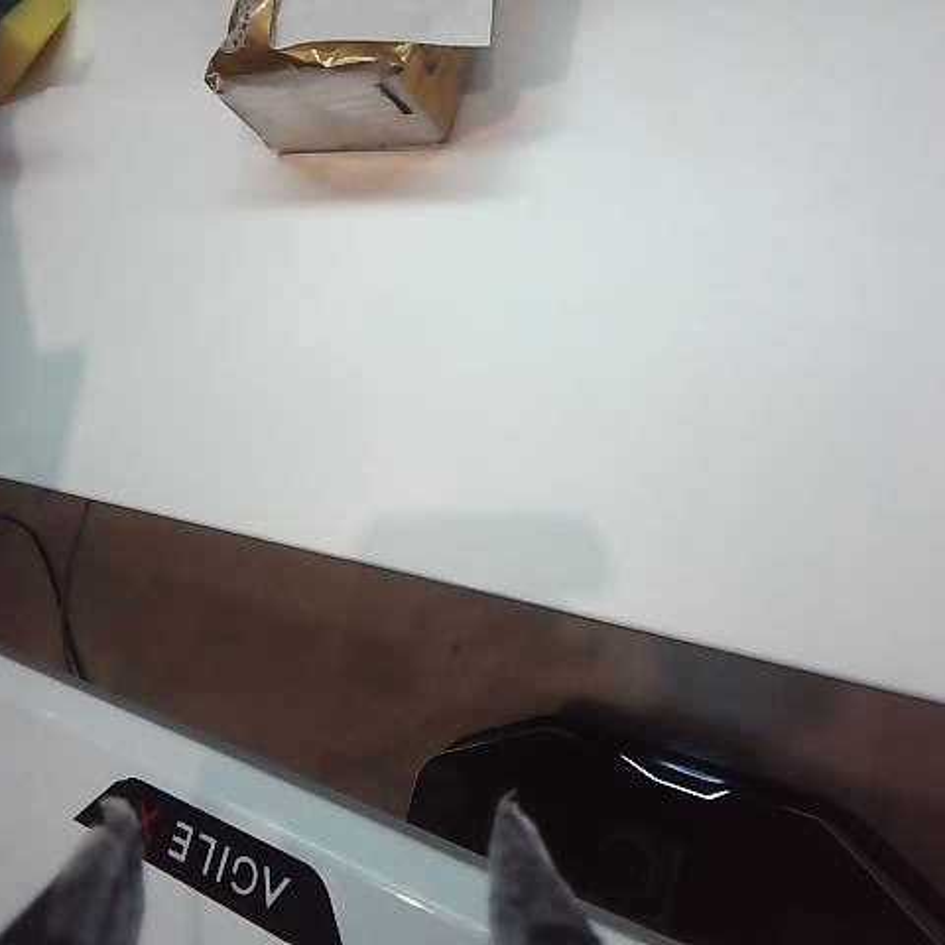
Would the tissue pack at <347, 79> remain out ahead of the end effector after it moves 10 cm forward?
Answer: yep
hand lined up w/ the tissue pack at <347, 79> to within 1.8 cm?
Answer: nope
